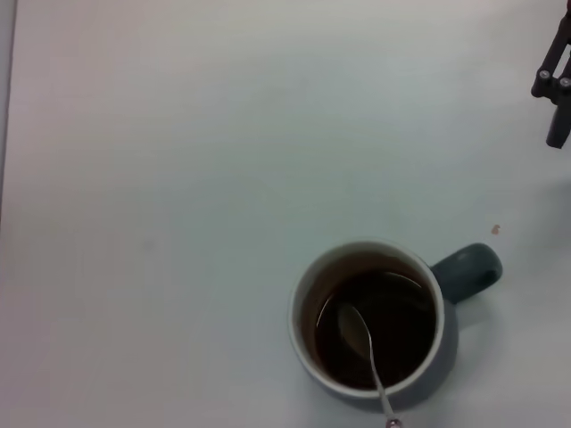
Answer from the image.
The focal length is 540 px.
<question>Relative to the camera, is the surface at <363, 378> nearer than the surface at <125, 23>? Write 1 for yes and 0 for no.</question>
<answer>1</answer>
<question>Tell me the distance between the cup at <368, 316> and the surface at <312, 272>. I need it in inches. Digits only.</question>
<answer>2.9</answer>
